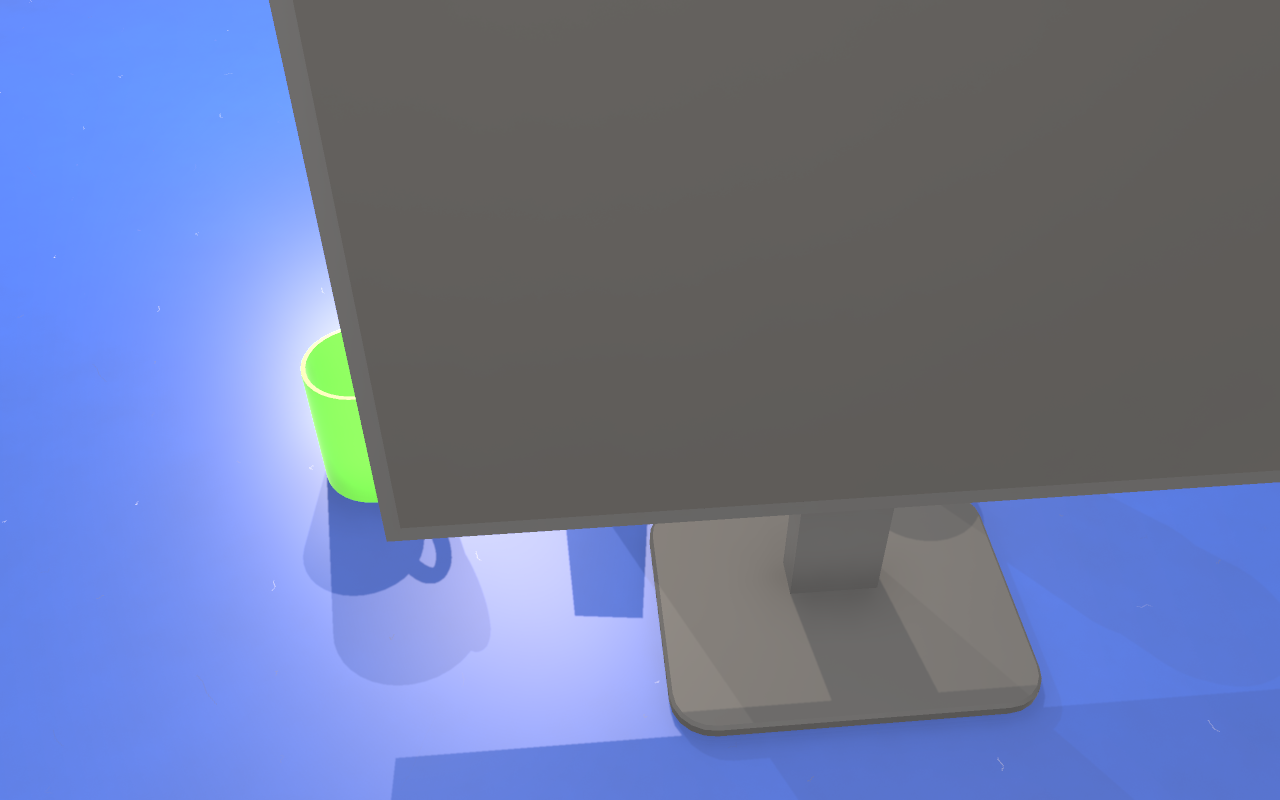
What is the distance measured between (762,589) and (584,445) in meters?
0.186

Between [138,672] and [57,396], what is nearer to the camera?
[138,672]

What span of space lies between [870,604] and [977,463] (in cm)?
12.7

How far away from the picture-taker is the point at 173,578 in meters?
0.773

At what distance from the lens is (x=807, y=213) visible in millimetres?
545

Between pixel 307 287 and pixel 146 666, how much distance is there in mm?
370

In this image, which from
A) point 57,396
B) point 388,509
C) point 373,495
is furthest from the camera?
point 57,396

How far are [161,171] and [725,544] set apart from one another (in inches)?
26.65

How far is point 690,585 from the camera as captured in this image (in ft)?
2.482

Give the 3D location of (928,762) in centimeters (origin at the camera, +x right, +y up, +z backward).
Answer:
(16.2, -20.3, -67.8)

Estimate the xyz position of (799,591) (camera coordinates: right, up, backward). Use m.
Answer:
(0.099, -0.119, -0.751)

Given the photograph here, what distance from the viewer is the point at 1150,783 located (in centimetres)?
66.9

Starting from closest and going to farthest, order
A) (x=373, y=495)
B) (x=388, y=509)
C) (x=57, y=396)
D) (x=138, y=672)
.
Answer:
1. (x=388, y=509)
2. (x=138, y=672)
3. (x=373, y=495)
4. (x=57, y=396)

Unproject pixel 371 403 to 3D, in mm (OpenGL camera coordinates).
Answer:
(-133, -2, -600)

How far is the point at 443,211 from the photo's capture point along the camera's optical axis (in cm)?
52.7

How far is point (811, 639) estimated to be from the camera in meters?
0.727

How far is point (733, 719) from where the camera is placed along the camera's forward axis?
27.02 inches

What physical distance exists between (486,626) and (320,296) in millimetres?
367

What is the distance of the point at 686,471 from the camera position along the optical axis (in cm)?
65.3

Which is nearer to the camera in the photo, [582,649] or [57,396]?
[582,649]

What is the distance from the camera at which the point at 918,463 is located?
665 millimetres

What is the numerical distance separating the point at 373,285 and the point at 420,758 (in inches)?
11.19
